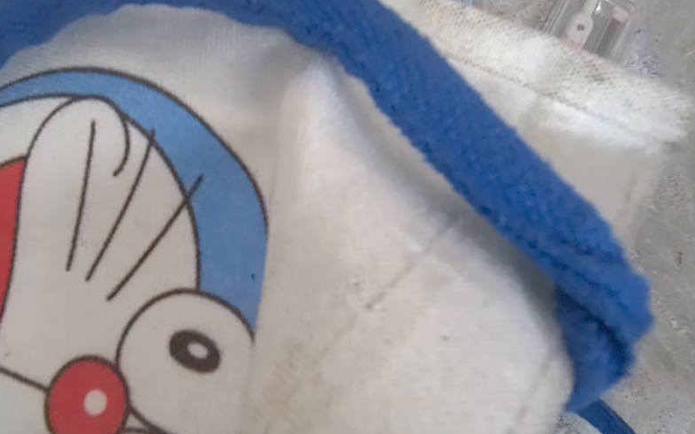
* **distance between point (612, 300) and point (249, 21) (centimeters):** 8
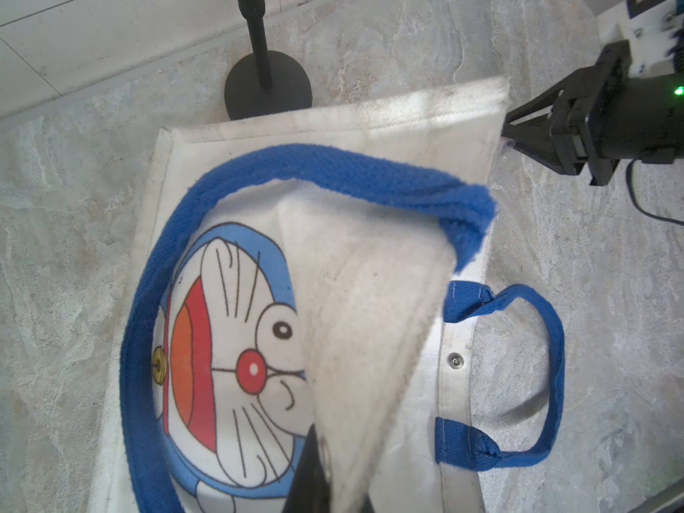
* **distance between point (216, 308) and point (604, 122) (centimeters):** 32
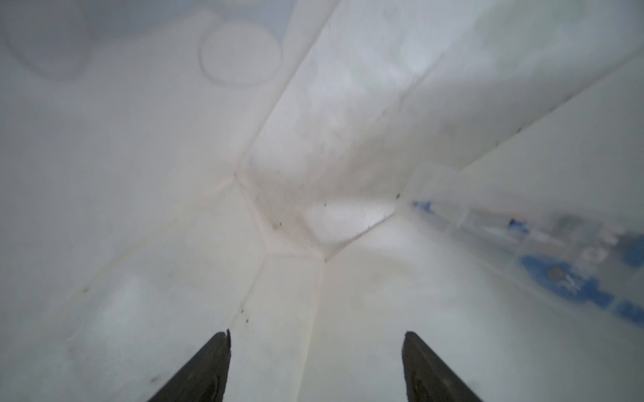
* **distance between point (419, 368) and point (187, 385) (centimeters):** 7
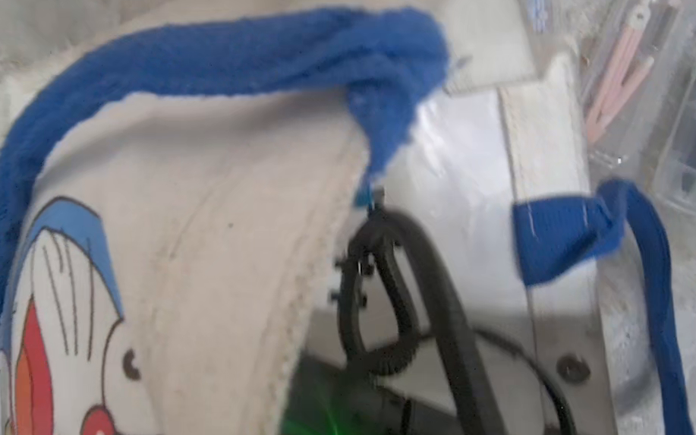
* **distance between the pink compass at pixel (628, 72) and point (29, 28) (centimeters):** 44
